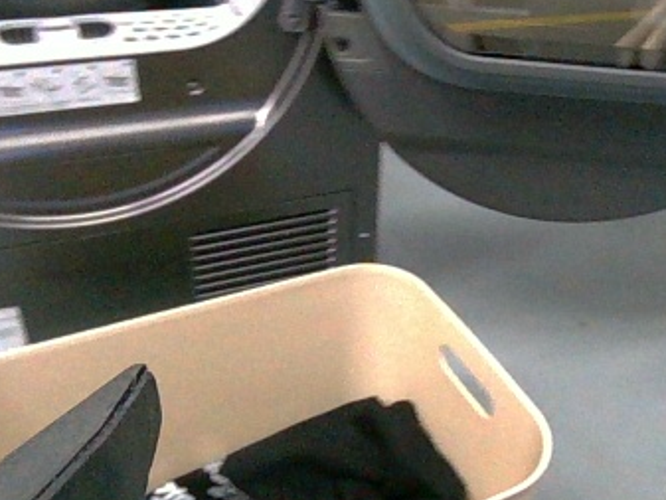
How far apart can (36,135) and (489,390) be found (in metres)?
0.465

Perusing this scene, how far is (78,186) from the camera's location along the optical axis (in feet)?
2.487

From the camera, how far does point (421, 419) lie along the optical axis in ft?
2.149

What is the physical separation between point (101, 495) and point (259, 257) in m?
0.755

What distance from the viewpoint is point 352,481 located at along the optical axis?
0.631 meters

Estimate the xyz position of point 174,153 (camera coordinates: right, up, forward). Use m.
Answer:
(-0.150, 0.093, 0.772)

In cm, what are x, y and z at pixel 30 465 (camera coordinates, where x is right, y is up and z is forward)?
(-3.0, -2.1, 8.0)

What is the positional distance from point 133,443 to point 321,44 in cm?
68.8

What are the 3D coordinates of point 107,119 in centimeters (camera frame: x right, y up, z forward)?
(-20.7, 12.1, 74.9)

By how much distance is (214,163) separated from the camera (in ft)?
2.585

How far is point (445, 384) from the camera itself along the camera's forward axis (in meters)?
0.617

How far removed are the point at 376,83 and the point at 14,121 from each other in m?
0.325

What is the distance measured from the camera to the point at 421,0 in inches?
25.98

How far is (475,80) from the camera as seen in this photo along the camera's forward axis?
0.690 metres

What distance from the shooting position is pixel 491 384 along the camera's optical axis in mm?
550

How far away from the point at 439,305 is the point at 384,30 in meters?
0.239

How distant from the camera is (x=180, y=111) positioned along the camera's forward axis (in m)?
0.764
